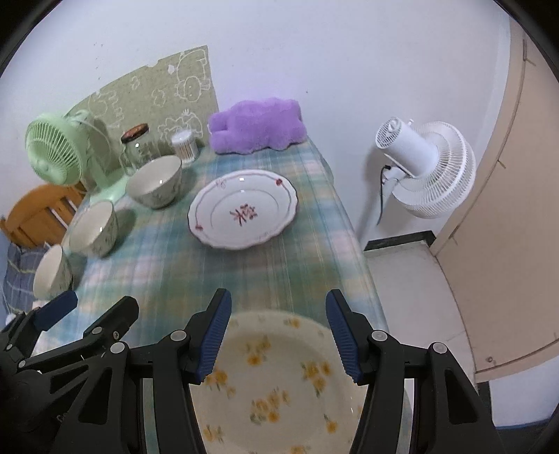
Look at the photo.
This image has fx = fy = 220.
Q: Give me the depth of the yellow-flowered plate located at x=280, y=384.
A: The yellow-flowered plate located at x=280, y=384 is at a depth of 187 mm.
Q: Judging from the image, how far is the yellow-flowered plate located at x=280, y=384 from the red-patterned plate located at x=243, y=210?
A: A string stretched from the yellow-flowered plate located at x=280, y=384 to the red-patterned plate located at x=243, y=210 would measure 272 mm.
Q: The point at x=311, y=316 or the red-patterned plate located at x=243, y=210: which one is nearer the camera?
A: Of the point at x=311, y=316 and the red-patterned plate located at x=243, y=210, the one in front from the camera's view is the point at x=311, y=316.
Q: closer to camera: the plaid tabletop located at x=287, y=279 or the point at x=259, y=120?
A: Of the point at x=259, y=120 and the plaid tabletop located at x=287, y=279, the one nearer the lens is the plaid tabletop located at x=287, y=279.
